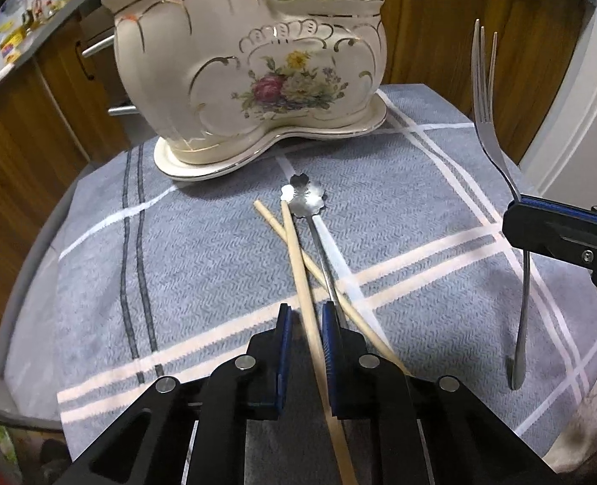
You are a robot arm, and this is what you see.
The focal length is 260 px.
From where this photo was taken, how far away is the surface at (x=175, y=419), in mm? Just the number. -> 56
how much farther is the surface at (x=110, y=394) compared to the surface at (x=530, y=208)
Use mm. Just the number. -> 34
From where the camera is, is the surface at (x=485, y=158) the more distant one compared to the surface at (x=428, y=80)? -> No.
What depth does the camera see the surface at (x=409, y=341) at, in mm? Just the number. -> 117
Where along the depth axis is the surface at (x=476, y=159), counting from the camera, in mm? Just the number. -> 185
